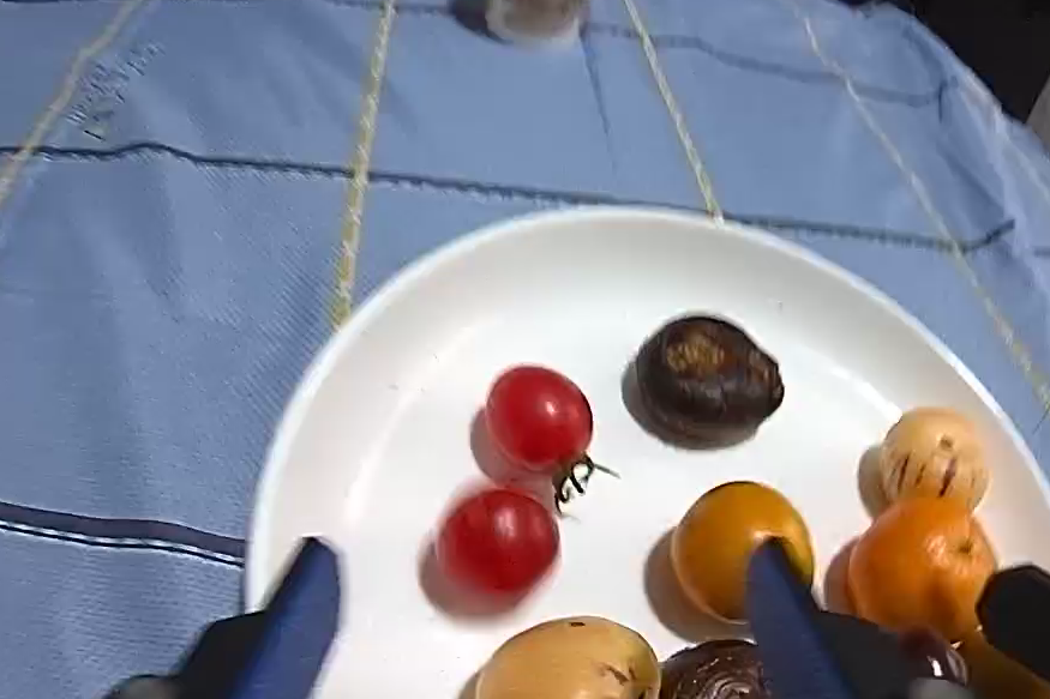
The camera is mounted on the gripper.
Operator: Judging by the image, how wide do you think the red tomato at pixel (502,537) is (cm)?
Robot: Something like 2.6 cm.
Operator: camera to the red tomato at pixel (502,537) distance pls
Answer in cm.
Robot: Roughly 16.1 cm.
